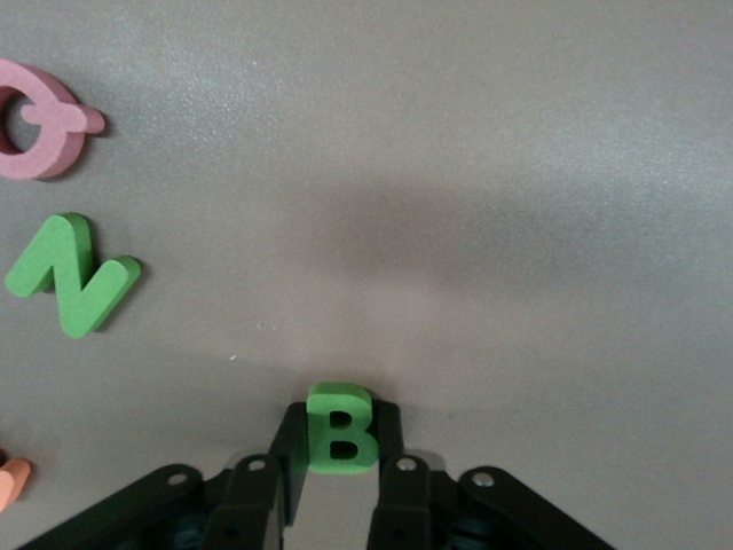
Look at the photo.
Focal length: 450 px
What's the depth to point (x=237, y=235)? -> roughly 5.6 in
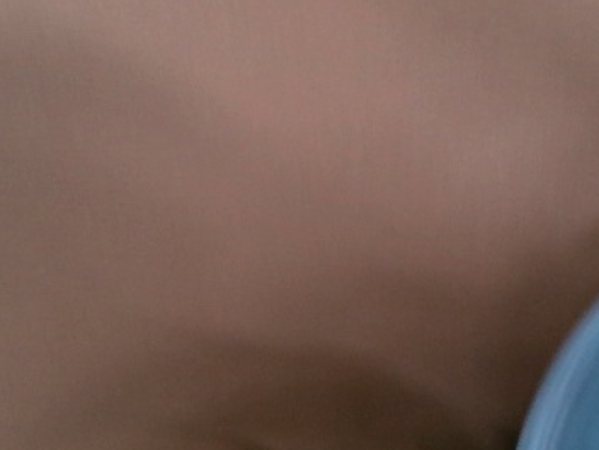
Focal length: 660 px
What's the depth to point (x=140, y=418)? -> roughly 8.3 in
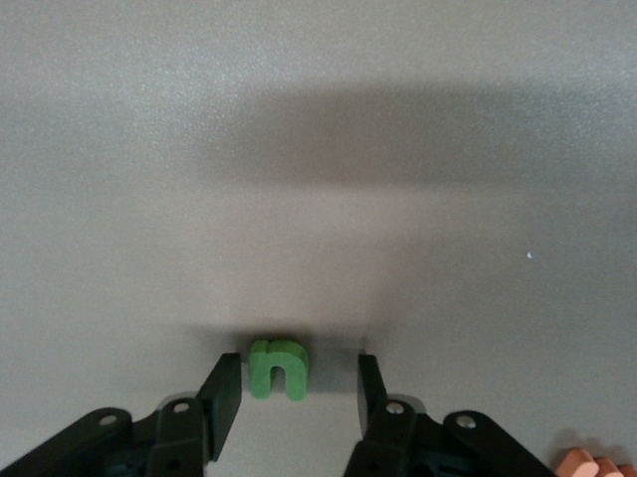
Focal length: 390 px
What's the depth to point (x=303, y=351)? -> roughly 6.0 in
